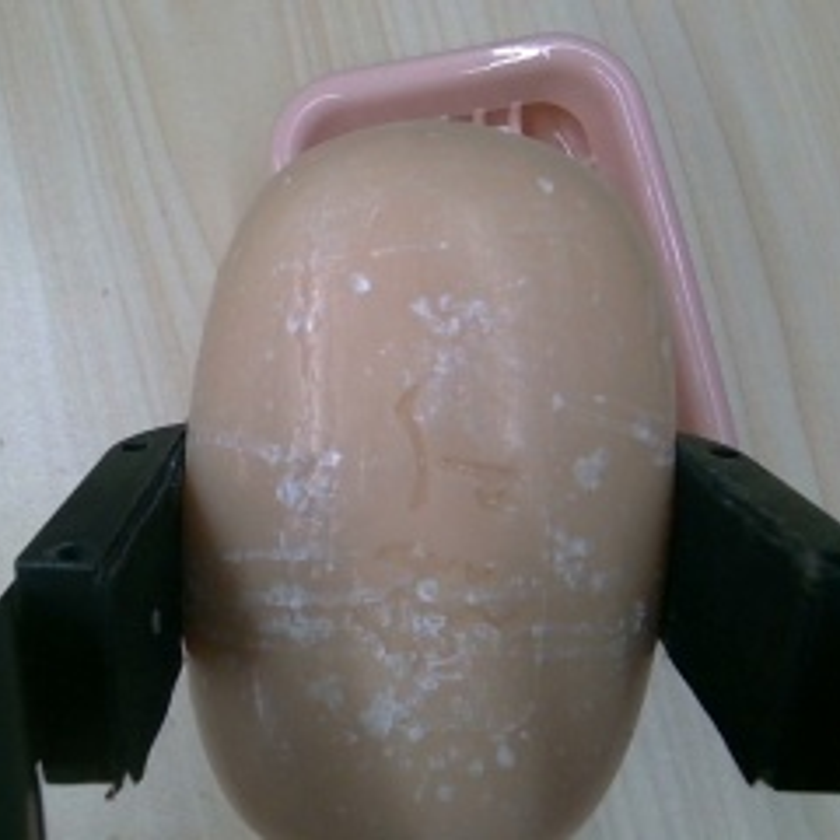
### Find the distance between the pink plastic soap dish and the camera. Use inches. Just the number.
6.5

